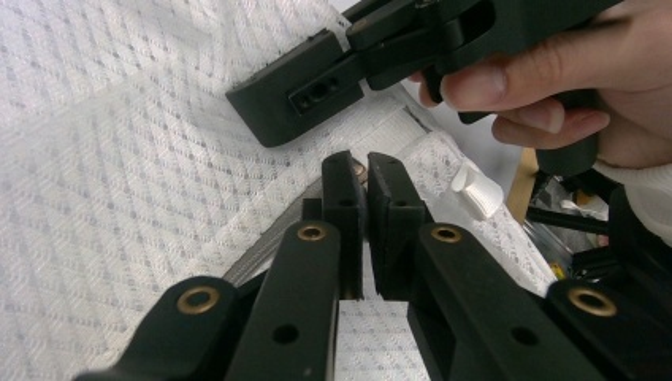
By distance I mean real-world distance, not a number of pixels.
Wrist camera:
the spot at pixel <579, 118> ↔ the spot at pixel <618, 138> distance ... 1.4 in
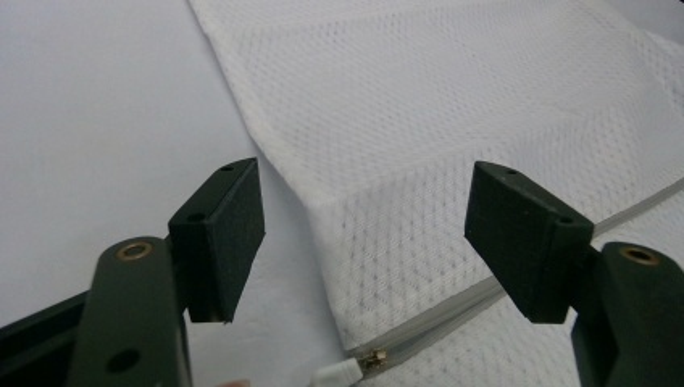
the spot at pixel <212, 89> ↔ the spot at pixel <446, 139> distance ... 5.7 in
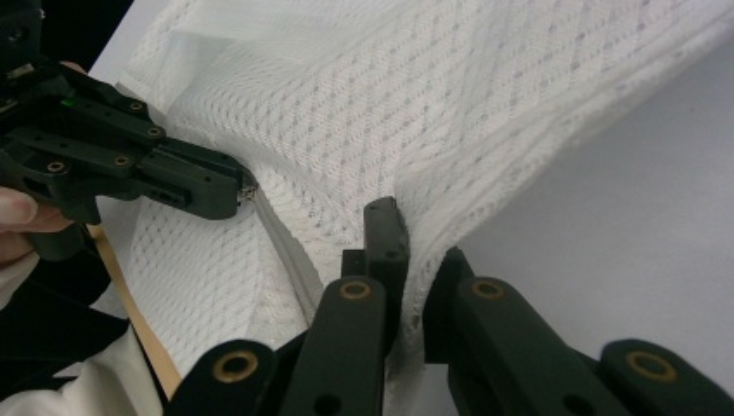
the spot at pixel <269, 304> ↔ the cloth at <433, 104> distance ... 4.2 in
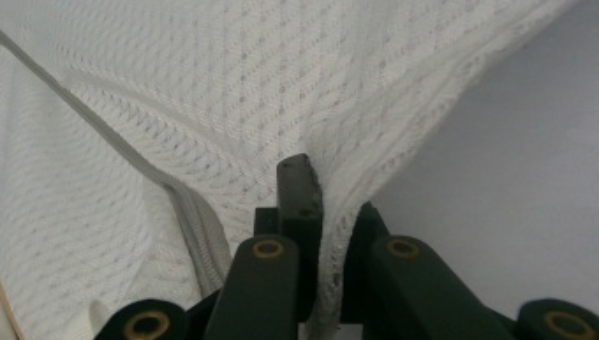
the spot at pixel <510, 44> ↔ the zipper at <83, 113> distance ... 8.0 in
